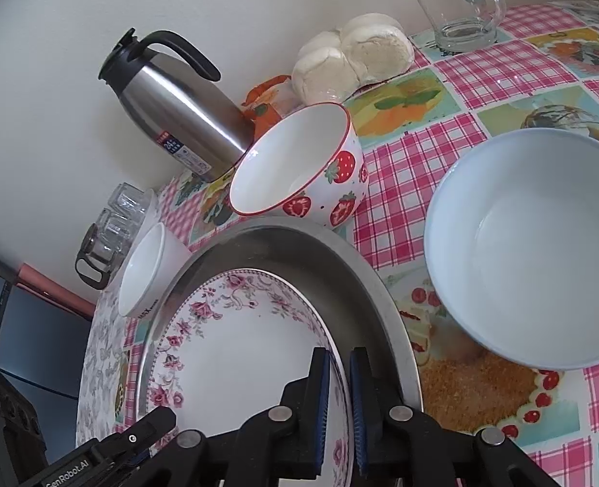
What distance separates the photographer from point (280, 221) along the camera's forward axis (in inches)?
6.72

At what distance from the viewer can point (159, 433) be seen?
15.5 cm

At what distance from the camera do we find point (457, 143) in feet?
0.649

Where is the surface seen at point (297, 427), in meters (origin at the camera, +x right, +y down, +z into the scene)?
(-0.002, 0.051, 0.072)

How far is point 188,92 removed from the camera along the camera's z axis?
36.3cm

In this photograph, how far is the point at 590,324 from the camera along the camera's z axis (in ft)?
0.243

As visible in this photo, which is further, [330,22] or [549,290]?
[330,22]

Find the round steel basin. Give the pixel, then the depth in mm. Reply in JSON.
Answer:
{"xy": [370, 305], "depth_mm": 115}

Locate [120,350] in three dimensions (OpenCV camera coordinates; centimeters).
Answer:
(-30.7, 16.6, 41.1)

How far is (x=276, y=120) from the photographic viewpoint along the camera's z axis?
1.234 ft

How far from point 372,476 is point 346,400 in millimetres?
43

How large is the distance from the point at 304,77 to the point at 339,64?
0.138 feet

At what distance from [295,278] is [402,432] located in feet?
0.333

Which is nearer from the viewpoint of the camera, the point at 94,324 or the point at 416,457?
the point at 416,457

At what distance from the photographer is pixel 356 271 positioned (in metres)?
0.126

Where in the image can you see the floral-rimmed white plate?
[244,363]

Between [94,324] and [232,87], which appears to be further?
[94,324]

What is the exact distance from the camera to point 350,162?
0.189m

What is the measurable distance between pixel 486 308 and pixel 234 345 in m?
0.154
